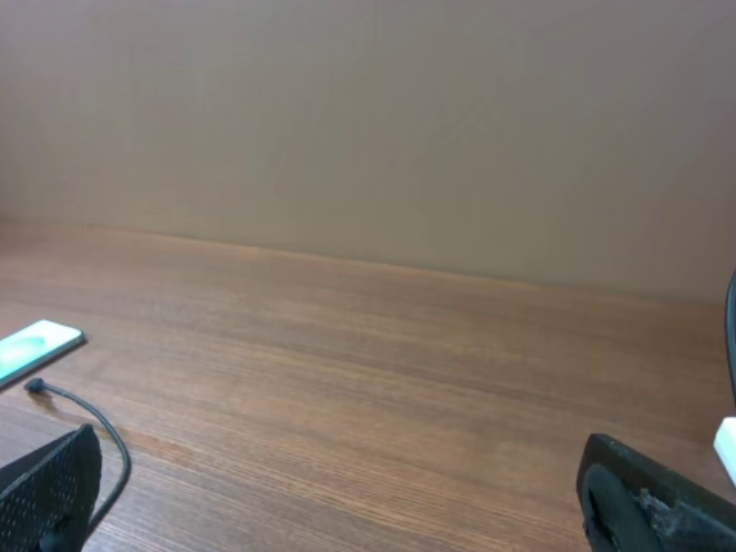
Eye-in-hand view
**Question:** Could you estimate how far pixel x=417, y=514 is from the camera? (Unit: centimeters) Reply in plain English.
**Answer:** The z-distance from the camera to pixel x=417, y=514 is 30.7 cm.

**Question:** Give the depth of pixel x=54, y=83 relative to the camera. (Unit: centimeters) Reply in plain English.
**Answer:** Seen from the camera, pixel x=54, y=83 lies at a depth of 71.5 cm.

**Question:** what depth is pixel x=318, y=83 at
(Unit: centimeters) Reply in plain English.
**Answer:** The range from the camera to pixel x=318, y=83 is 60.3 cm.

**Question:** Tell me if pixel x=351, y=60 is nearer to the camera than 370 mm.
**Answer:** No

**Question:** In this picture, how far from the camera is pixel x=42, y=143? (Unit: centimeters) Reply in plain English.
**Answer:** From where the picture was taken, pixel x=42, y=143 is about 76.7 cm away.

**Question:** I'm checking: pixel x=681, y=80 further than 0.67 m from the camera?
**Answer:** No

